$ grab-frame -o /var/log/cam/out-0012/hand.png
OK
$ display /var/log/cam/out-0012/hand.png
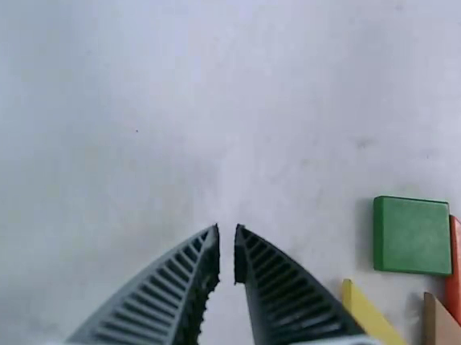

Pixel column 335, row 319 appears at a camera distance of 8.7 cm.
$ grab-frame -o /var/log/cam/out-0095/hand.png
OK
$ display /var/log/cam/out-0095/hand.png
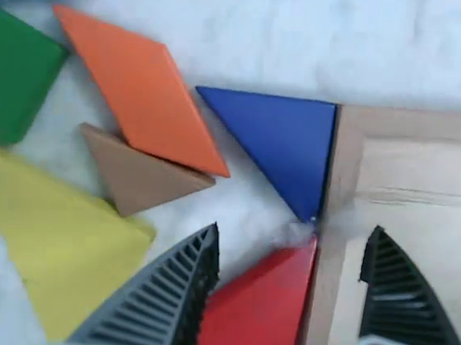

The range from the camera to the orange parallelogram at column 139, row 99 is 12.2 cm.
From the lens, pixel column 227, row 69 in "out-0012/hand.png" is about 17.8 cm away.
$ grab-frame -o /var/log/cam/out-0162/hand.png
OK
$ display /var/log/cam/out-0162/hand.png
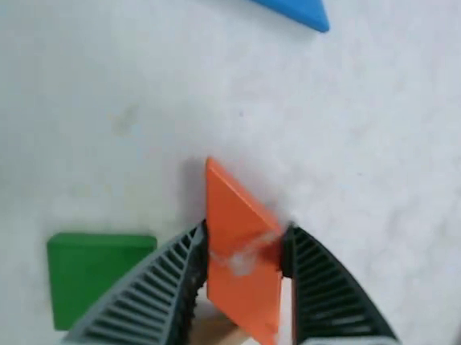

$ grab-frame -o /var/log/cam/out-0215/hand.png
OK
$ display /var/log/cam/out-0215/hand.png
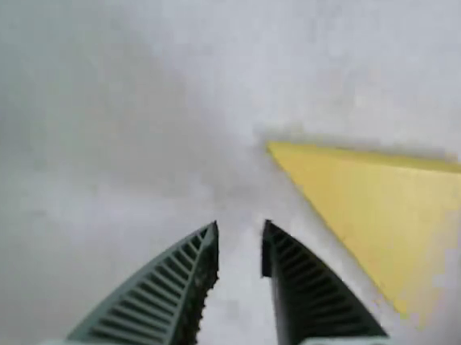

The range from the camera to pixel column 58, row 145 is 12.1 cm.
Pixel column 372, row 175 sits 11.5 cm from the camera.
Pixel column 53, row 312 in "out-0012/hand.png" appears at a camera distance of 15.3 cm.
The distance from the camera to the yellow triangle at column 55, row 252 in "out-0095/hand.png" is 13.5 cm.
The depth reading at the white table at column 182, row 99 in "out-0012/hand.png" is 17.4 cm.
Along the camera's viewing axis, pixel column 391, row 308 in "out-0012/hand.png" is 16.2 cm out.
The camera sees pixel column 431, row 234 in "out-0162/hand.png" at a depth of 12.6 cm.
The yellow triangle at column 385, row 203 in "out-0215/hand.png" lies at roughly 12.0 cm from the camera.
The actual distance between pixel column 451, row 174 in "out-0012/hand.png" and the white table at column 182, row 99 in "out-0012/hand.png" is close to 13.6 cm.
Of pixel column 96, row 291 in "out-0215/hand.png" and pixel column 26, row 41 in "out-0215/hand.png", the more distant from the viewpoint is pixel column 96, row 291 in "out-0215/hand.png".
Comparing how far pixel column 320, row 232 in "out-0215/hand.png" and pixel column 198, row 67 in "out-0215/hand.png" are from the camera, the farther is pixel column 320, row 232 in "out-0215/hand.png".
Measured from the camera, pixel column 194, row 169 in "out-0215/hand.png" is 12.3 cm away.
